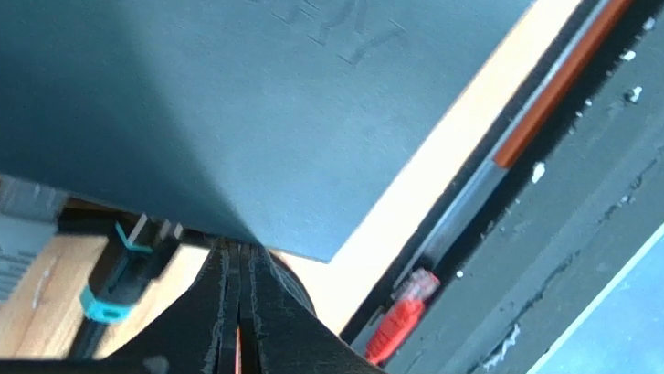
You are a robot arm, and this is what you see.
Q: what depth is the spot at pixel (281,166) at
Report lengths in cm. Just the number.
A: 12.2
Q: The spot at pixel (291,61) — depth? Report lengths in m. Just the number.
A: 0.108
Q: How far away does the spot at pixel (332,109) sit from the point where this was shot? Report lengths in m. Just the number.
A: 0.121
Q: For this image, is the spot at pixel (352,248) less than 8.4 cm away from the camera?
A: no
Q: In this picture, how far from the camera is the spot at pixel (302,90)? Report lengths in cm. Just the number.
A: 11.3
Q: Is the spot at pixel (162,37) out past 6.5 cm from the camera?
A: yes
